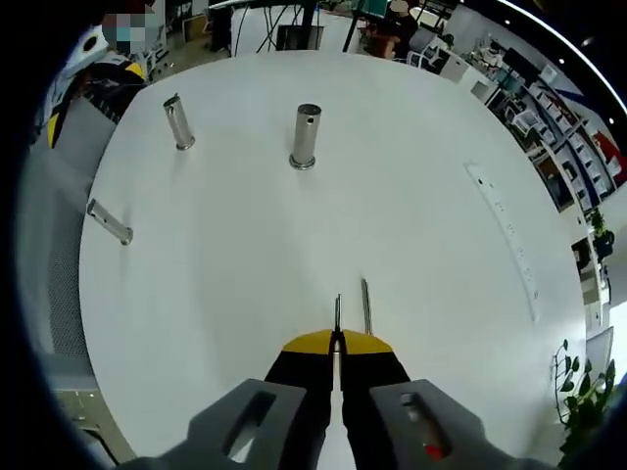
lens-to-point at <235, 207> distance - 17.0 centimetres.
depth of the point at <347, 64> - 35.2 centimetres.
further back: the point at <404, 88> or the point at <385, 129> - The point at <404, 88>.
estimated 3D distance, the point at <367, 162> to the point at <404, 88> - 30.7 centimetres.
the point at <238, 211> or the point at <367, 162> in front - The point at <238, 211>.
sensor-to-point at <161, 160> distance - 17.4 centimetres.
